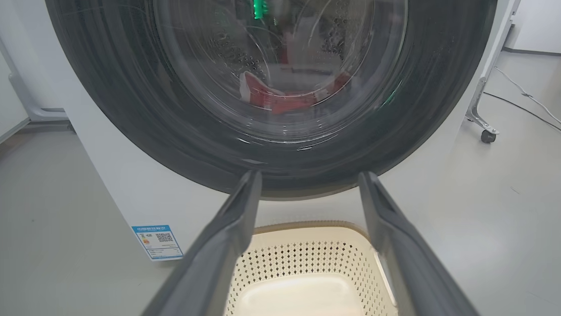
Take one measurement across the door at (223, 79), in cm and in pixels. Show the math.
Physical size ≈ 43.3 cm
Opposite edges: (79, 79), (470, 79)
Size in pixels = 470 − 79 = 391 px
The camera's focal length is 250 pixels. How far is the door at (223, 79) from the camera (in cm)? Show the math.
Depth = focal length × physical size ÷ size in pixels = 250 × 43.3 ÷ 391 = 27.7 cm
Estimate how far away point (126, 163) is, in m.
0.347
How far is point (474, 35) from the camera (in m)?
0.267
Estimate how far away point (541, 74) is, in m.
1.911
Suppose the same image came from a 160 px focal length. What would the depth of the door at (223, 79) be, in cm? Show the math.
Depth = focal length × physical size ÷ size in pixels = 160 × 43.3 ÷ 391 = 17.7 cm
